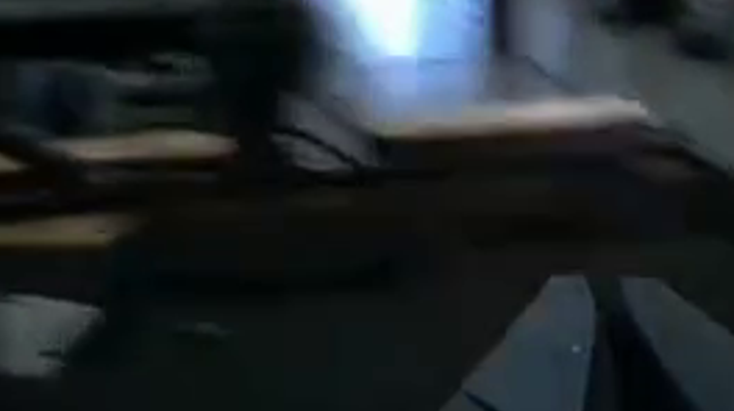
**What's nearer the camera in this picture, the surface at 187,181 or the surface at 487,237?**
the surface at 487,237

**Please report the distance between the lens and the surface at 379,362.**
16.0 inches

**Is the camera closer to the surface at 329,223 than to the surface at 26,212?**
yes

